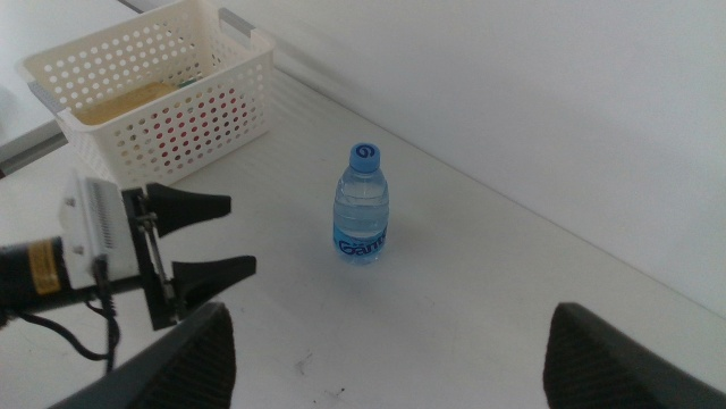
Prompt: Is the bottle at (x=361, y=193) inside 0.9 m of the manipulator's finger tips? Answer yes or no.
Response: Yes

